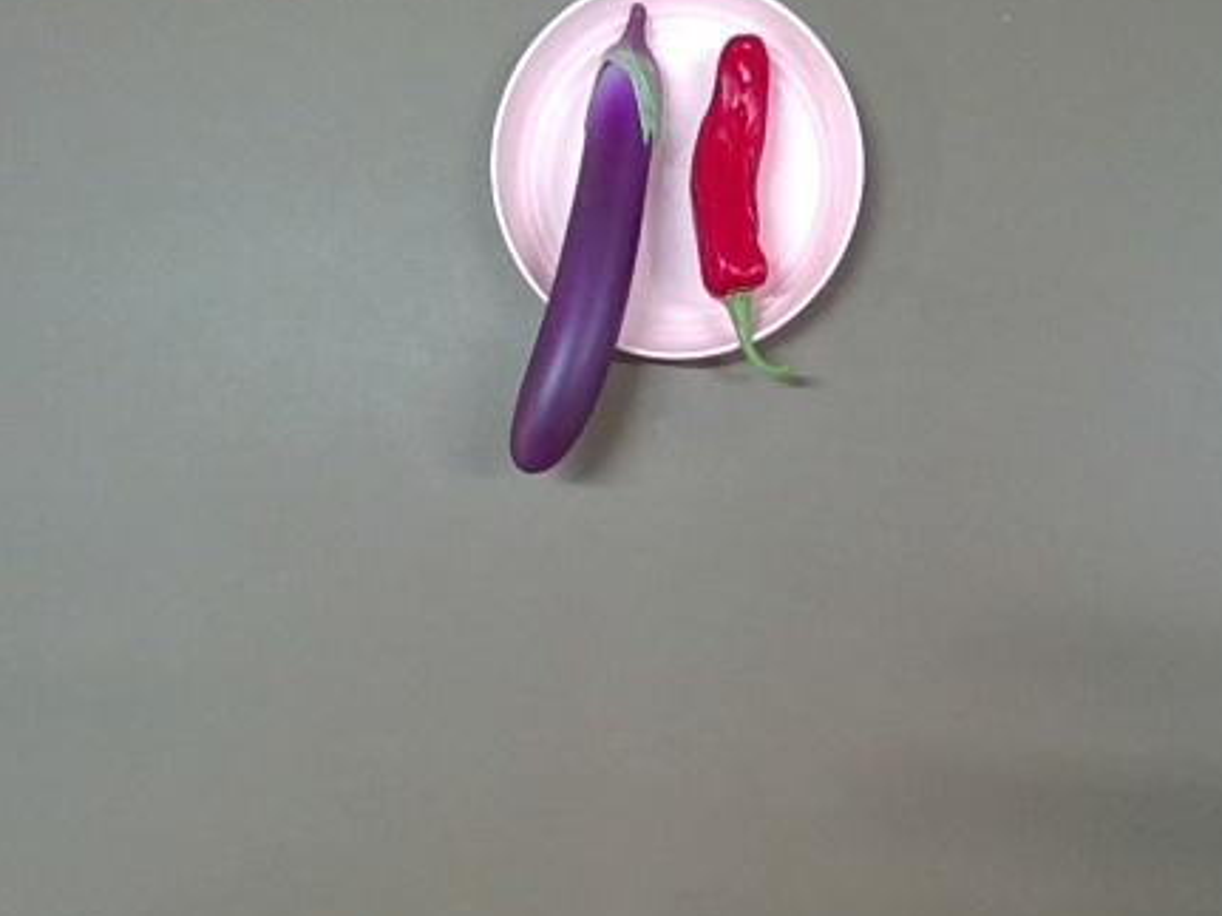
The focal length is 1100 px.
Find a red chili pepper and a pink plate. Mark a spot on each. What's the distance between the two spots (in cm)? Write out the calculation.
Red chili pepper: at (724, 165), depth ~ 56.7 cm
Pink plate: at (812, 168), depth ~ 59.0 cm
Offset across the image ~ 4.7 cm
Depth offset = 59.0 - 56.7 = 2.3 cm
Straight-line distance = sqrt(offset across the image**2 + depth offset**2) = sqrt(4.7**2 + 2.3**2) = 5.2 cm
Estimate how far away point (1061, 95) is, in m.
0.593
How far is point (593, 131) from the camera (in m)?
0.564
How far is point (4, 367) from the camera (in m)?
0.626
